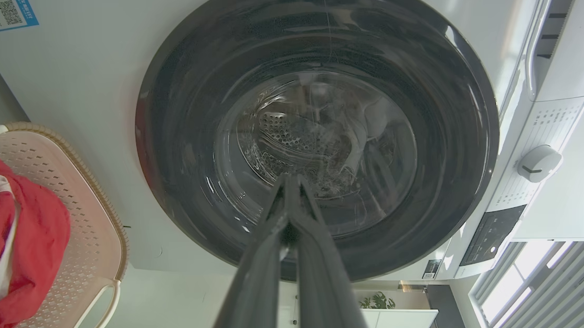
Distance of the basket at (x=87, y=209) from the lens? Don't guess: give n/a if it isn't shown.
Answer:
Approximately 39.9cm.
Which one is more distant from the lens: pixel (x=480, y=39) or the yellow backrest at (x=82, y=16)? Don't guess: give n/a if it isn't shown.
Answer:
n/a
